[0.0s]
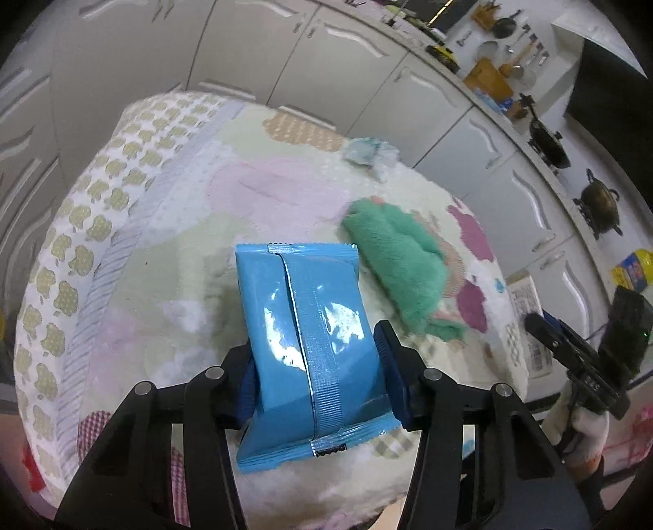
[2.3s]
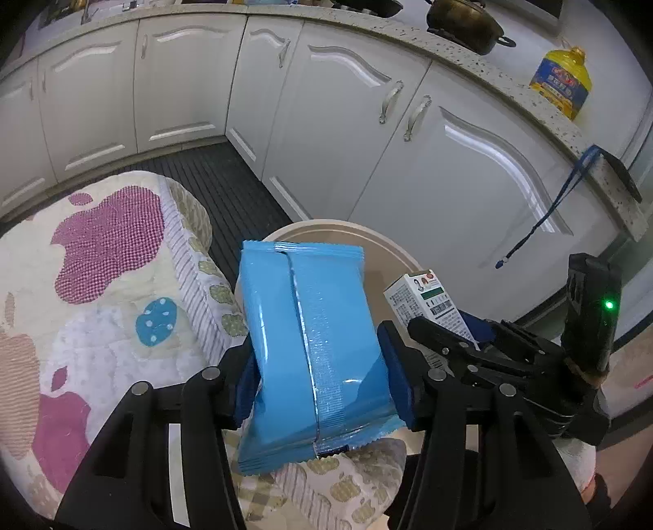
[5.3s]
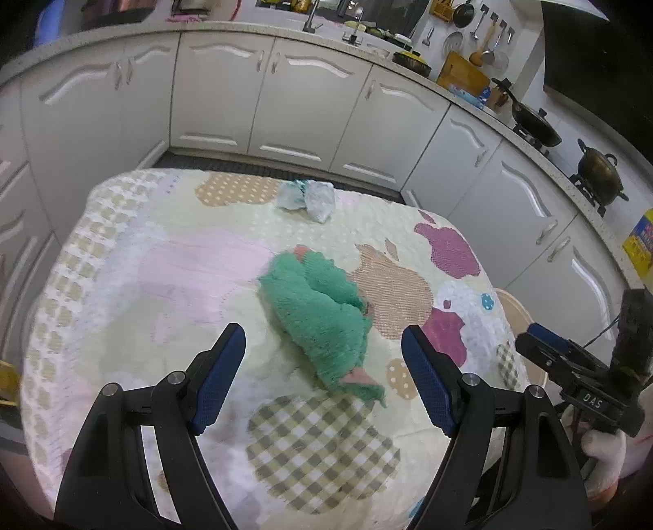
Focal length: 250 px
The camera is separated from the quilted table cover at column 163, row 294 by 18.4 cm.
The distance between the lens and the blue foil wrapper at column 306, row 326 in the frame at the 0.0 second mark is 9.7 cm.
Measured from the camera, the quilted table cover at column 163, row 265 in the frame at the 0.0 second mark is 13.4 cm away.
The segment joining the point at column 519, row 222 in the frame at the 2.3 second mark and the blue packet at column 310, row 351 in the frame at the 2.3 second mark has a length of 42.2 cm.
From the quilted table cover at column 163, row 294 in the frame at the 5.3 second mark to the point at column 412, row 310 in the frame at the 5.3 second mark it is 24.7 cm.
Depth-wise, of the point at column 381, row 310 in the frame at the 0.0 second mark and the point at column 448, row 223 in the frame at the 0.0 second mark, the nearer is the point at column 381, row 310 in the frame at the 0.0 second mark.
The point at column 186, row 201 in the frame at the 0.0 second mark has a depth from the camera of 16.2 cm.
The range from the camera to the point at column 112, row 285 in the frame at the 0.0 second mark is 11.0 cm.
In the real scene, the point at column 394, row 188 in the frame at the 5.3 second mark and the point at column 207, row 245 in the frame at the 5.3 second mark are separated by 141.2 cm, point to point.
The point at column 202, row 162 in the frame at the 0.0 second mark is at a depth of 18.5 cm.
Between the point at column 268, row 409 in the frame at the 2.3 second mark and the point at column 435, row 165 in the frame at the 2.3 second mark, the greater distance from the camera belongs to the point at column 435, row 165 in the frame at the 2.3 second mark.
